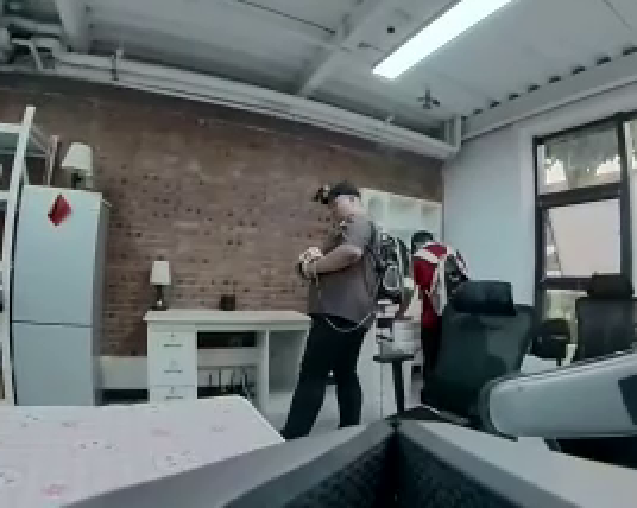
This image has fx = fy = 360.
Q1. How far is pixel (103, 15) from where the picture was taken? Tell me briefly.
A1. The depth at pixel (103, 15) is 224 cm.

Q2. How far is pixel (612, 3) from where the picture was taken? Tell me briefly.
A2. The depth at pixel (612, 3) is 143 cm.

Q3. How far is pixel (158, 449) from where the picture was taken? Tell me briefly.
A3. The depth at pixel (158, 449) is 63 cm.

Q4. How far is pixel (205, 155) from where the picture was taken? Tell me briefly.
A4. The depth at pixel (205, 155) is 295 cm.

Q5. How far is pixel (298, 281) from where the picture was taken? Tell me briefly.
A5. The depth at pixel (298, 281) is 324 cm.

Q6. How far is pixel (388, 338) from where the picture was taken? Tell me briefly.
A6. The depth at pixel (388, 338) is 271 cm.

